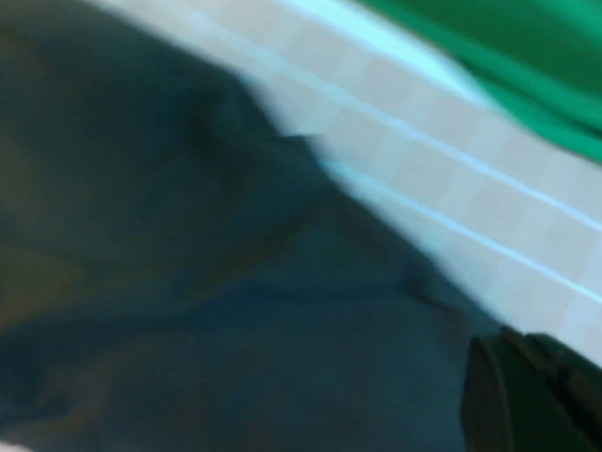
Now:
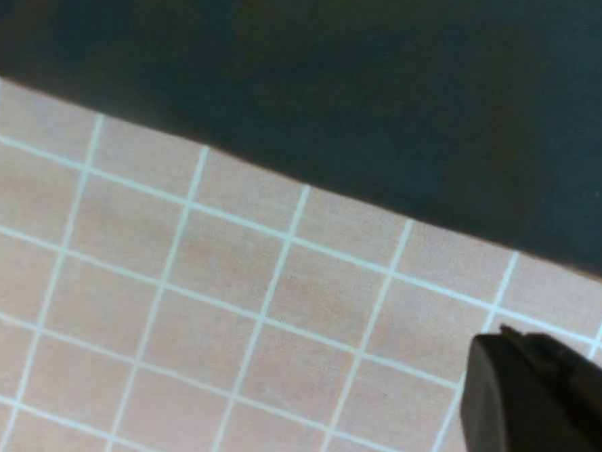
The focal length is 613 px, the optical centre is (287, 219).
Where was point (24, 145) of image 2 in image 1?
out of view
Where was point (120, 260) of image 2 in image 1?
out of view
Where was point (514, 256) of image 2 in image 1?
out of view
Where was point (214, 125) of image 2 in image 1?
out of view
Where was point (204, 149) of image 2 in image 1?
out of view
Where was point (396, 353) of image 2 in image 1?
out of view
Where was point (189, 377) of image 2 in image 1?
out of view
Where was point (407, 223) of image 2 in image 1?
out of view
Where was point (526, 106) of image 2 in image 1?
out of view
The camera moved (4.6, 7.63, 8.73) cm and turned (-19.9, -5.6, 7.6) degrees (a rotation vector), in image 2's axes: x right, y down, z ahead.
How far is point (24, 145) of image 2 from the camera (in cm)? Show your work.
Match in image 1: out of view, so can't triangulate
Depth by eye ≈ 27.1 cm
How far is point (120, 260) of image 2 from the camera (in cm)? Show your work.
Match in image 1: out of view, so can't triangulate
Depth by eye ≈ 27.5 cm
